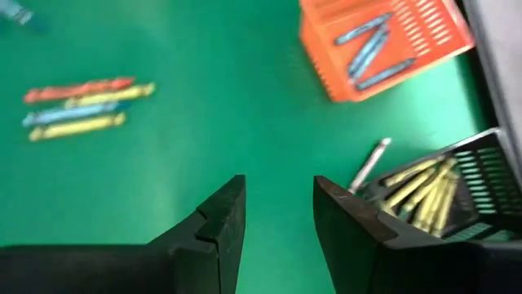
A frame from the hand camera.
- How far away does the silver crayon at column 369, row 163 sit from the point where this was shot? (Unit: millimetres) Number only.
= 287
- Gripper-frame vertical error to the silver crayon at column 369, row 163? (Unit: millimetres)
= down: 63
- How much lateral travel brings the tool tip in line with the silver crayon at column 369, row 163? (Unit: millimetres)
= right: 107
